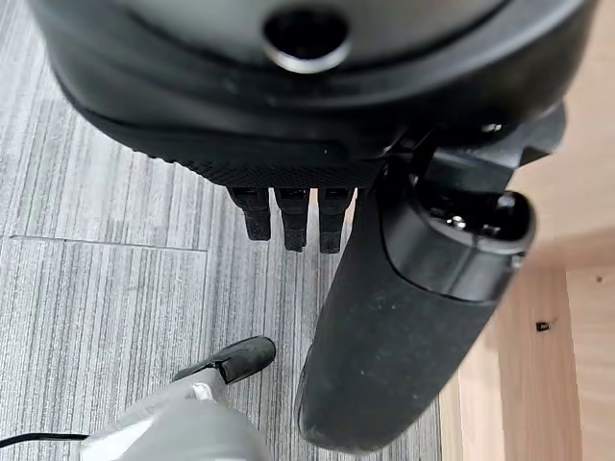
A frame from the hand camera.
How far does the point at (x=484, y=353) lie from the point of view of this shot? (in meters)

Around 0.583 meters.

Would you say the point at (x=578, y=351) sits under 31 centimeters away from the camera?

No.

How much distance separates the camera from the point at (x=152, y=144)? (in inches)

Roughly 2.4 inches.

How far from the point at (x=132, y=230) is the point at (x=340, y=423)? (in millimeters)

I'd say 593 millimeters.

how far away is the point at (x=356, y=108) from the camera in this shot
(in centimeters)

That's 5.0 centimeters.

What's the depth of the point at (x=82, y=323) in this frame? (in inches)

It's 19.8 inches away.

